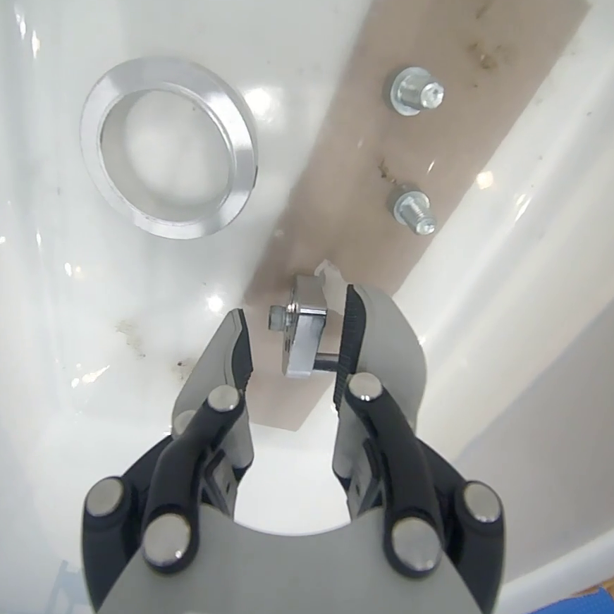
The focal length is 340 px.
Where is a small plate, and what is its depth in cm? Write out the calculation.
Location: (305, 333)
Endpoints: (293, 285), (306, 376)
Size in the image = √((306 − 293)² + (376 − 285)²) = 92 px
True size ≈ 3.5 cm
Distance from the camera = focal length × true size ÷ size in the image = 340 × 3.5 ÷ 92 = 12.9 cm
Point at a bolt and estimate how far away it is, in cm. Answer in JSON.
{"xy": [416, 90], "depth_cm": 9.5}
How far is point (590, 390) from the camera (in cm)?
16.6
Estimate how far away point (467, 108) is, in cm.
10.6
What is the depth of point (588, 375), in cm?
16.9
